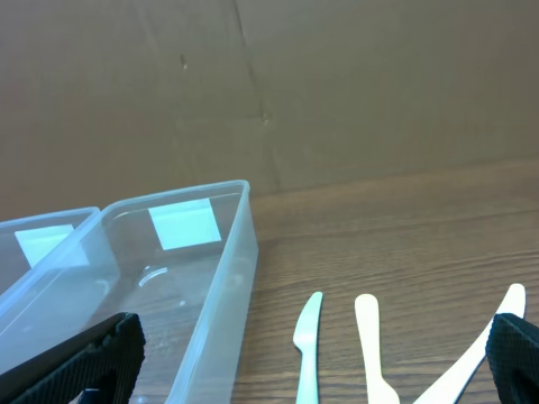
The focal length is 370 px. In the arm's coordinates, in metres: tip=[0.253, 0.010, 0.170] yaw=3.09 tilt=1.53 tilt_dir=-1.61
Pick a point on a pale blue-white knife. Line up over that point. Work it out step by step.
Pale blue-white knife: at (309, 342)
Going straight down, the gripper lands: below the image
Error right in the image ≈ -0.036 m
Error up in the image ≈ 0.167 m
Image right, in the arm's axes = (cos(yaw), sin(yaw)) = (cos(3.09), sin(3.09)) = (-0.999, 0.052)
Image up, in the arm's axes = (-sin(yaw), cos(yaw)) = (-0.052, -0.999)
Move = error right · image right + error up · image up = -0.036 · (-0.999, 0.052) + 0.167 · (-0.052, -0.999) = (0.027, -0.169) m
Goal = tip + move = (0.253, 0.010) + (0.027, -0.169) = (0.280, -0.159) m
Length of the move = √(0.027² + (-0.169)²) = 0.171 m
Lined up to begin with (within 0.02 m)? 0.171 ≥ 0.02, so no
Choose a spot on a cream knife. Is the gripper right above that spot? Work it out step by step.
Cream knife: at (372, 342)
Going straight down, the gripper lands: below the image
Error right in the image ≈ 0.020 m
Error up in the image ≈ 0.159 m
Image right, in the arm's axes = (cos(yaw), sin(yaw)) = (cos(3.09), sin(3.09)) = (-0.999, 0.052)
Image up, in the arm's axes = (-sin(yaw), cos(yaw)) = (-0.052, -0.999)
Move = error right · image right + error up · image up = 0.020 · (-0.999, 0.052) + 0.159 · (-0.052, -0.999) = (-0.028, -0.158) m
Goal = tip + move = (0.253, 0.010) + (-0.028, -0.158) = (0.225, -0.148) m
Length of the move = √((-0.028)² + (-0.158)²) = 0.160 m
Lined up (within 0.02 m)? 0.160 ≥ 0.02, so no
